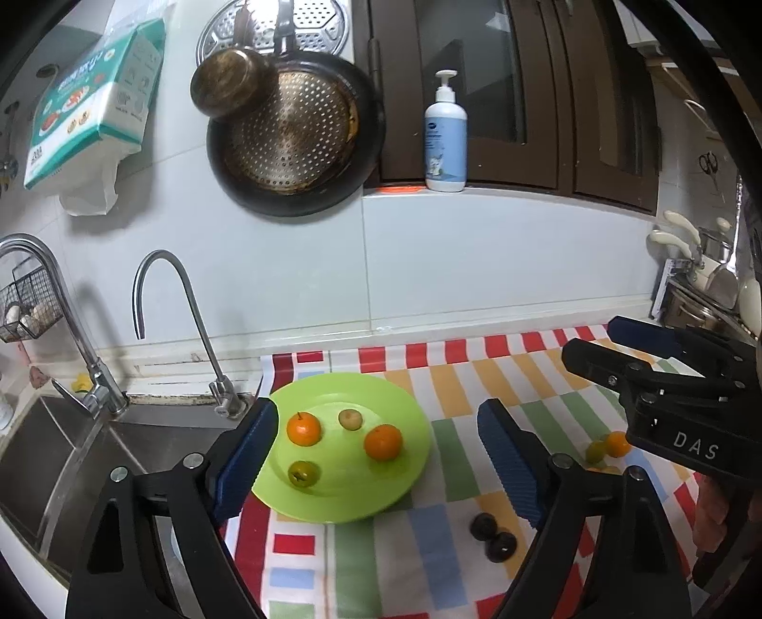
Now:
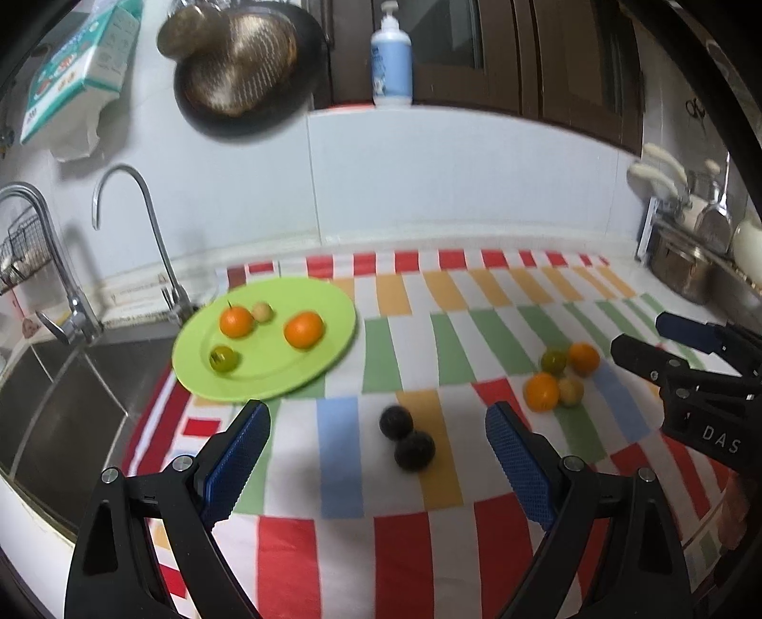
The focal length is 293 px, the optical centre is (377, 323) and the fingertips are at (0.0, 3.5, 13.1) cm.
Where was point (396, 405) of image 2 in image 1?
[482, 513]
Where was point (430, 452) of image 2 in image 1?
[513, 546]
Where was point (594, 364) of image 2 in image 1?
[626, 450]
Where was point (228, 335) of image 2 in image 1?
[299, 444]
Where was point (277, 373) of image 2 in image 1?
[361, 488]
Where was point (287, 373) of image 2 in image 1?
[372, 488]
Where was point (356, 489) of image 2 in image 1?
[458, 583]
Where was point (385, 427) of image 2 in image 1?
[475, 532]
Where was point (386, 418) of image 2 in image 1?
[476, 525]
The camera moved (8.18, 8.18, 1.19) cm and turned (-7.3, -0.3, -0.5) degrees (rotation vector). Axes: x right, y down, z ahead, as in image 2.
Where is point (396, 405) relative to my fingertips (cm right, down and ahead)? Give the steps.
Match in image 1: (482, 513)
Lens distortion: too large to triangulate
Estimated depth ≈ 21.8 cm
Right of the camera ≈ 1.4 cm
Down from the camera ≈ 6.3 cm
From the fingertips = (right, down, depth) − fingertips = (1.4, 6.3, 21.8) − (0.0, 3.5, 13.1) = (1.4, 2.8, 8.7) cm
Between the fingers? no
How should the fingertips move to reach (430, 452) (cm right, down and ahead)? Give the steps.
Match in image 1: (513, 546)
Lens distortion: too large to triangulate
Estimated depth ≈ 18.5 cm
Right of the camera ≈ 3.6 cm
Down from the camera ≈ 8.8 cm
From the fingertips = (right, down, depth) − fingertips = (3.6, 8.8, 18.5) − (0.0, 3.5, 13.1) = (3.6, 5.3, 5.4) cm
Between the fingers? no
